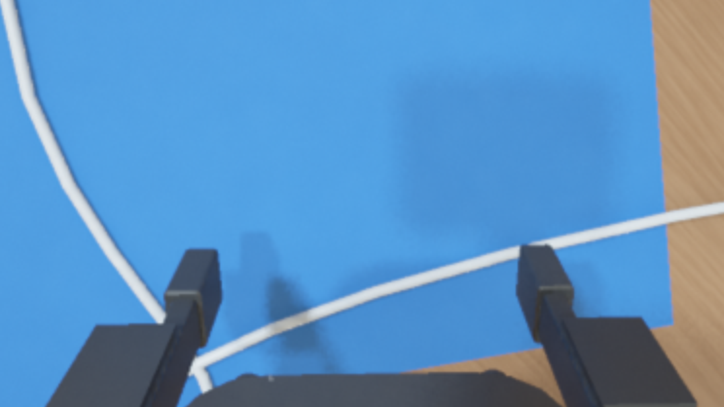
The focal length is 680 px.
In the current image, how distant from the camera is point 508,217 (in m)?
0.195

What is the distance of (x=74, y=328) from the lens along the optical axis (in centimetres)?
18.9

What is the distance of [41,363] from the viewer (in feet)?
0.624

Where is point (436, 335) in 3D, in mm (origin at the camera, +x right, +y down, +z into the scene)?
(22, 38, 200)

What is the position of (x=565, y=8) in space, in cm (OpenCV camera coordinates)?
(5.7, -5.4, 18.6)

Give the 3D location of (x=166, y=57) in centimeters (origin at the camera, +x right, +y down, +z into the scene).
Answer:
(-5.2, -3.9, 17.9)

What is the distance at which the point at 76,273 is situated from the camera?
7.35 inches

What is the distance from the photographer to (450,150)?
190 mm

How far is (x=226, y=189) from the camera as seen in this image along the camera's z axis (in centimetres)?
18.6

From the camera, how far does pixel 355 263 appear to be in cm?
19.4

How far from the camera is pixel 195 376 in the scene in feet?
0.640

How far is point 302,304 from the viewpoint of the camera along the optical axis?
194mm
